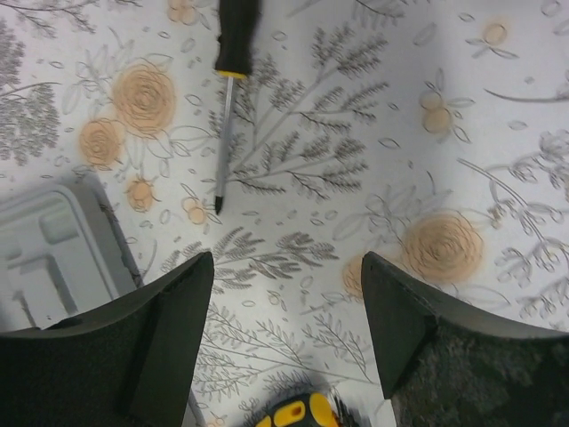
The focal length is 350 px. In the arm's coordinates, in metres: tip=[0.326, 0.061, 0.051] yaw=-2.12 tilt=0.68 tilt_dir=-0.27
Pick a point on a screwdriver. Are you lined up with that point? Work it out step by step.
Screwdriver: pixel (237, 13)
Where the gripper would land, going straight down: (305, 233)
Error right in the picture ≈ -0.029 m
Error up in the picture ≈ 0.107 m
Picture right, in the arm's axes = (cos(yaw), sin(yaw)) = (cos(-2.12), sin(-2.12)) = (-0.522, -0.853)
Picture up, in the arm's axes = (-sin(yaw), cos(yaw)) = (0.853, -0.522)
Move = error right * picture right + error up * picture up = -0.029 * (-0.522, -0.853) + 0.107 * (0.853, -0.522) = (0.106, -0.031) m
Goal = tip + move = (0.326, 0.061) + (0.106, -0.031) = (0.432, 0.030) m
Distance to move = sqrt(0.106^2 + (-0.031)^2) = 0.110 m
Lined up (within 0.02 m)? 0.110 >= 0.02, so no
